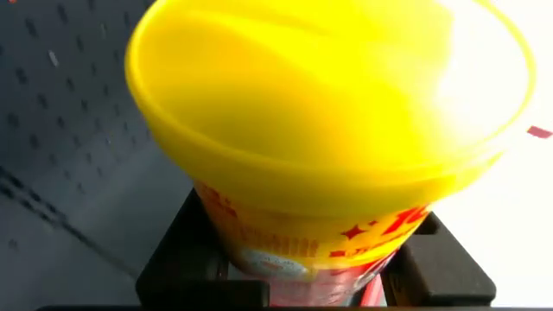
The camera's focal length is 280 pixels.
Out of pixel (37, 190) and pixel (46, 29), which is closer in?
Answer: Pixel (46, 29).
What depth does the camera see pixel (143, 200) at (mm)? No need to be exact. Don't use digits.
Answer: Three hundred twelve millimetres.
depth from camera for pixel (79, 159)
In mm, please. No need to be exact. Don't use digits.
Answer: Two hundred eighty-two millimetres.
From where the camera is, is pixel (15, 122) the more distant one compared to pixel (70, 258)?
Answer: No.
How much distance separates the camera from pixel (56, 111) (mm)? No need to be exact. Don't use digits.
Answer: Two hundred forty-eight millimetres.
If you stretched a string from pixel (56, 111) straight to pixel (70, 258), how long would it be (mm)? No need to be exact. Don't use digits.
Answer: One hundred forty-two millimetres.
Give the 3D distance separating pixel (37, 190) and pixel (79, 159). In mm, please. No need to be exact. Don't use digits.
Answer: Forty-three millimetres.
